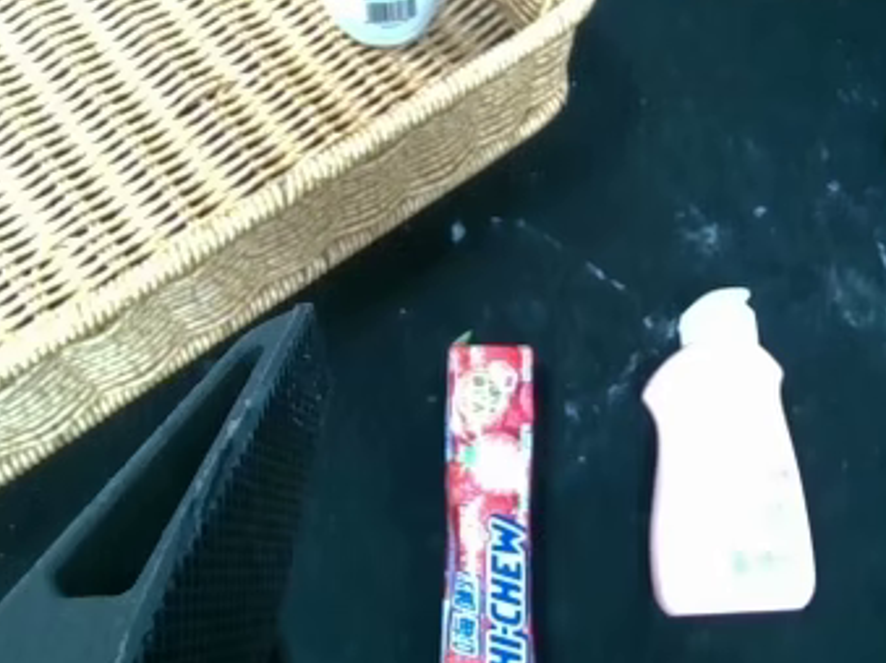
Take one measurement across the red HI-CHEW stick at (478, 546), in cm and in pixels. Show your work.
Real size ≈ 2.6 cm
Edges: (448, 546), (529, 546)
Apparent size = 529 - 448 = 81 px
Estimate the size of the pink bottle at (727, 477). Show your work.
Real size ≈ 11.5 cm
Edges: (718, 291), (735, 612)
Apparent size = √((735 - 718)² + (612 - 291)²) = 321 px
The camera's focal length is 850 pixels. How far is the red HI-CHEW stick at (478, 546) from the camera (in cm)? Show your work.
Depth = focal length × real size / apparent size = 850 × 2.6 / 81 = 27.3 cm
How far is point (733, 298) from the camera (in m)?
0.315
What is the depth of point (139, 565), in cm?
8.2
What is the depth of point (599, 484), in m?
0.307
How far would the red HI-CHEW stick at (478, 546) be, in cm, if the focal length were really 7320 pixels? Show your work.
Depth = focal length × real size / apparent size = 7320 × 2.6 / 81 = 235.0 cm
